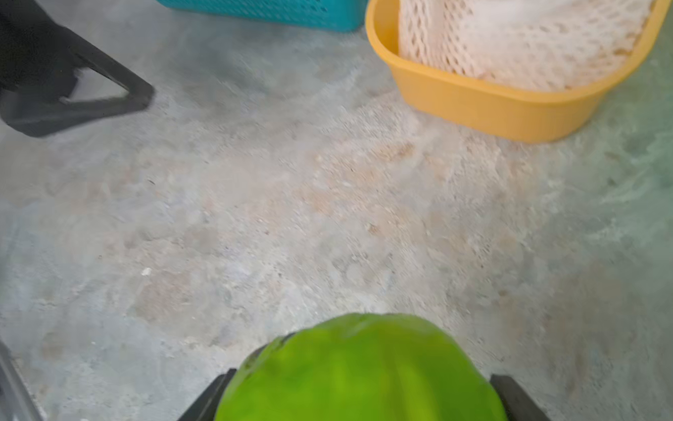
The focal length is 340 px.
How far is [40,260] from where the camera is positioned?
1.213 feet

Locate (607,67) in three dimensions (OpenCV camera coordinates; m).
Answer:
(0.142, -0.069, 0.164)

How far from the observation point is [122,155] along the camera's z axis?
38.0cm

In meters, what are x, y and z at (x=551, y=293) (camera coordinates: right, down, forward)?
(0.130, 0.047, 0.196)

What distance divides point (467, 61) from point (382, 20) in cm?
6.5

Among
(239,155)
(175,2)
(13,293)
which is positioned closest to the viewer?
(239,155)

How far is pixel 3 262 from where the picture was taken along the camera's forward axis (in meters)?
0.39

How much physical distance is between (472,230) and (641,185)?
0.10 meters

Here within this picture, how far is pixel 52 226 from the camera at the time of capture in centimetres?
38.1

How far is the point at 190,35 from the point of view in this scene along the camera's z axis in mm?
409

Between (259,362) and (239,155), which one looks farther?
(239,155)

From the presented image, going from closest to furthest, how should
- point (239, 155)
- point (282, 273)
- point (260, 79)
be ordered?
point (282, 273), point (239, 155), point (260, 79)

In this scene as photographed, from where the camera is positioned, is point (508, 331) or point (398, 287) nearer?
point (508, 331)

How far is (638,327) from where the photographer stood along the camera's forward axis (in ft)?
0.58

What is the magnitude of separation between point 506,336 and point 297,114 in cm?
23.4

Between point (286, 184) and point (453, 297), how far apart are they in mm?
157

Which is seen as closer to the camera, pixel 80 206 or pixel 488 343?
pixel 488 343

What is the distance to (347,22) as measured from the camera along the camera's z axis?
30.3 centimetres

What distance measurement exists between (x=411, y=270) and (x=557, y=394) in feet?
0.34

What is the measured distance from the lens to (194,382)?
0.26m

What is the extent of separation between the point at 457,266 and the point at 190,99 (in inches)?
12.37

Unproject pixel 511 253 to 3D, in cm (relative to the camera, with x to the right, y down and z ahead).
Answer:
(11.3, 2.6, 21.1)

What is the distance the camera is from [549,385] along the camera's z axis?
7.22 inches
